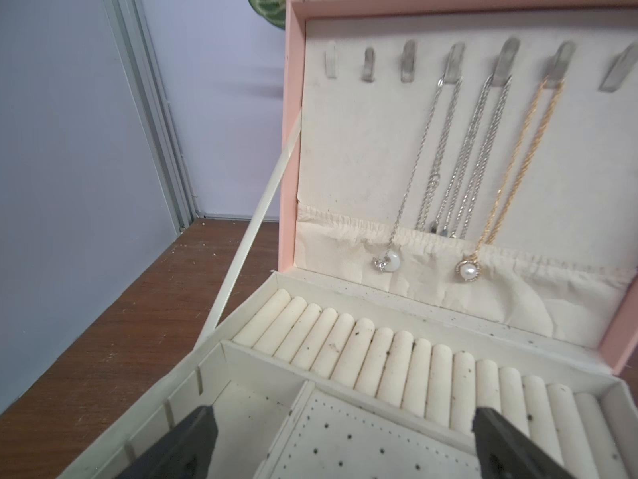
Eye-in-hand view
The point at (292, 368) sits 15 cm from the camera.
The picture puts the point at (79, 150) at a depth of 34 cm.
In camera coordinates, the point at (560, 119) has a depth of 15 cm.
The camera sees the point at (127, 84) at a depth of 39 cm.
